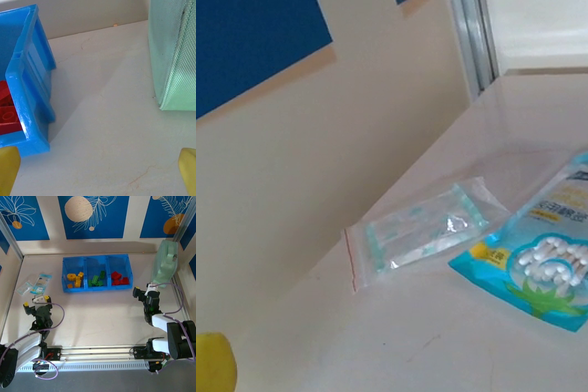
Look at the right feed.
What's the forward offset of the blue-printed packet at 587,231 from the fingertips along the tool axis in inches? Answer in JSON.
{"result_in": 6.8}
Determine whether the blue-printed packet at 587,231 is positioned to the right of the gripper in the frame. Answer in JSON.
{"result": true}
